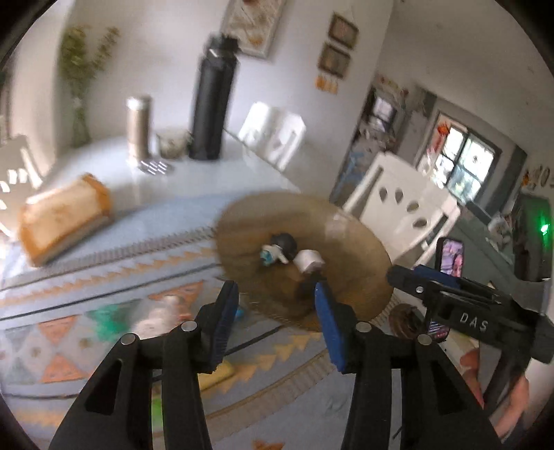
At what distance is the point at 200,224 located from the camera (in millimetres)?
366

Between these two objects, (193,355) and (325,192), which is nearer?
(193,355)

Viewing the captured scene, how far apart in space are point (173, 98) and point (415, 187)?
1.020 m

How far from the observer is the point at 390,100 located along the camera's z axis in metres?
3.280

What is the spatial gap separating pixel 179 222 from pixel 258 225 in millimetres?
144

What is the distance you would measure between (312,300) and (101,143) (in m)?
0.914

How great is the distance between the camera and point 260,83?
909 mm

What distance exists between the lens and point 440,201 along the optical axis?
522 millimetres

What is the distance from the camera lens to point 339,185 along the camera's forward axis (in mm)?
1912

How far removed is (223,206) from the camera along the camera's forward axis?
1.399 feet

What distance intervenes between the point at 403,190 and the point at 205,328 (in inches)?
28.99

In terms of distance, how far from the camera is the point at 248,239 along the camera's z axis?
33.6cm

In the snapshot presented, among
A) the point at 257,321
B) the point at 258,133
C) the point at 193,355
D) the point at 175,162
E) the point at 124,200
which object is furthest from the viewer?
the point at 258,133

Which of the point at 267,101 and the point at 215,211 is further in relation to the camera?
the point at 267,101

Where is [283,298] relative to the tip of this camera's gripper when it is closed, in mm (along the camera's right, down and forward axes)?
(12, 58, 156)

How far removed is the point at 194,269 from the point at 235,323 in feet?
0.332

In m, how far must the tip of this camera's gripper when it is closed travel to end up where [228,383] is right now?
0.144

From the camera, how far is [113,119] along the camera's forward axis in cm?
60.2

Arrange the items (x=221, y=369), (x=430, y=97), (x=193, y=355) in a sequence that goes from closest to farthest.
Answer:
(x=193, y=355) → (x=221, y=369) → (x=430, y=97)

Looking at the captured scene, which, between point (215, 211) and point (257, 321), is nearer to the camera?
point (257, 321)

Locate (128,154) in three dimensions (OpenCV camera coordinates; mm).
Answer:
(-470, -248, 534)

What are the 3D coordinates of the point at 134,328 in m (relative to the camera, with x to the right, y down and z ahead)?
(-0.167, 0.115, 0.193)

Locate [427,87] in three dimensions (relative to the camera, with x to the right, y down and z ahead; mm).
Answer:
(3660, -3457, 3221)

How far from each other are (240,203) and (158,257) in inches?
5.99

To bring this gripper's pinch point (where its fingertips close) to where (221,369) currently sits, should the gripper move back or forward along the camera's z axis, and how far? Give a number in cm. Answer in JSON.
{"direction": "forward", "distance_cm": 5.1}

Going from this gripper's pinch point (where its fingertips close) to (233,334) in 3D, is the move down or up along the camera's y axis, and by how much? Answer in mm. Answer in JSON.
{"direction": "down", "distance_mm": 88}

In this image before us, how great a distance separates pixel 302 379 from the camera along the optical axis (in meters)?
0.200
